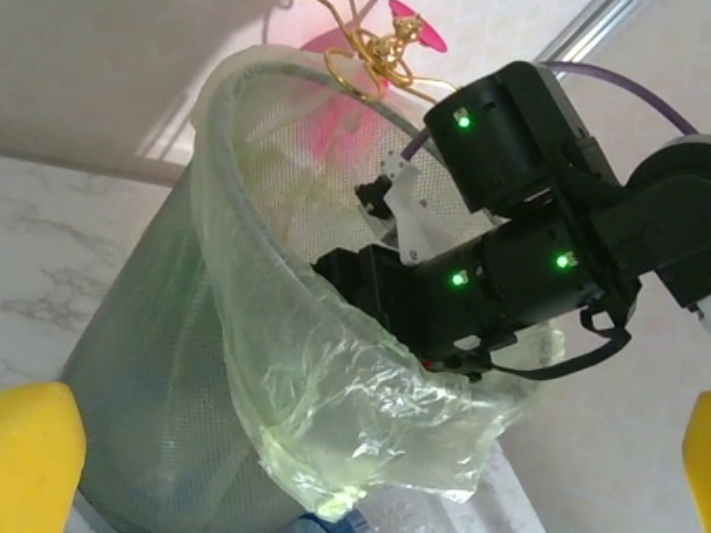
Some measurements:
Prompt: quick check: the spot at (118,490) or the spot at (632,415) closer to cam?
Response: the spot at (118,490)

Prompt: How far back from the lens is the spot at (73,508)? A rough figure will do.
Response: 46cm

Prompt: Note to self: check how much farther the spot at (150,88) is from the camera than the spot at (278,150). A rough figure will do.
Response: 18cm

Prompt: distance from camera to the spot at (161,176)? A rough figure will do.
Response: 74cm

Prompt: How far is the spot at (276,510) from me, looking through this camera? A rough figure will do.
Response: 41cm

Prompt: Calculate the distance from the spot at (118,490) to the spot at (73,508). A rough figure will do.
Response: 5cm

